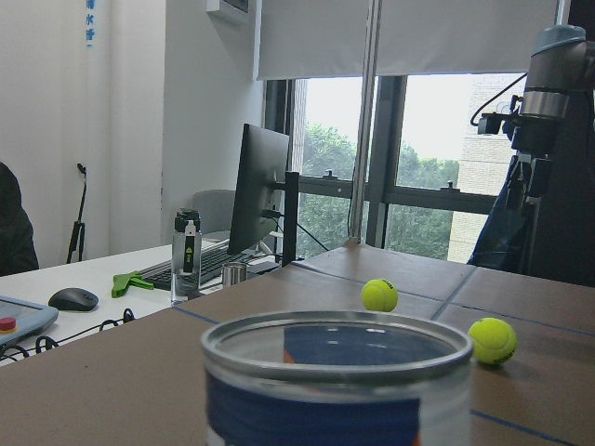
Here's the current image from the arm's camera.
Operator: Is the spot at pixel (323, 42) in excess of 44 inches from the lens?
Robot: yes
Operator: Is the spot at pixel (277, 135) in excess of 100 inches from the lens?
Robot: no
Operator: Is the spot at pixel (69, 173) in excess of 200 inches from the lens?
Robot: no
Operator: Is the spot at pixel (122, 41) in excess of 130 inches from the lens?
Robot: no
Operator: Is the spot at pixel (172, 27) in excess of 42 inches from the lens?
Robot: yes
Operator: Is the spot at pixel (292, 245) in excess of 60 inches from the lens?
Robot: no
